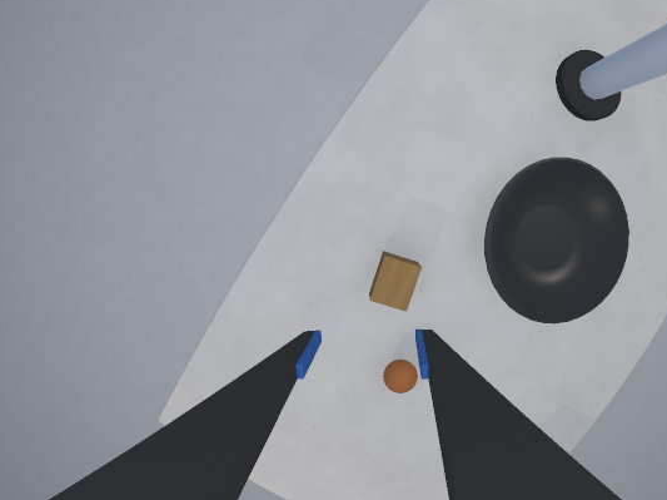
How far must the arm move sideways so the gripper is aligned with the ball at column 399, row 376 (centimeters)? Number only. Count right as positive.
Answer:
+1.6
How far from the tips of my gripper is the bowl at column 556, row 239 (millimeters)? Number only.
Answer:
388
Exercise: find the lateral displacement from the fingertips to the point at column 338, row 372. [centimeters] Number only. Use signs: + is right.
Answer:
-5.7
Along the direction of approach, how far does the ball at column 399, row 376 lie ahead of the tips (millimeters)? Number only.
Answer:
282
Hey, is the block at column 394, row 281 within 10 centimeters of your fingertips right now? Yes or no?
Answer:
no
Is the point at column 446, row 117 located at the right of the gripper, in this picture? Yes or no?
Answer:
yes
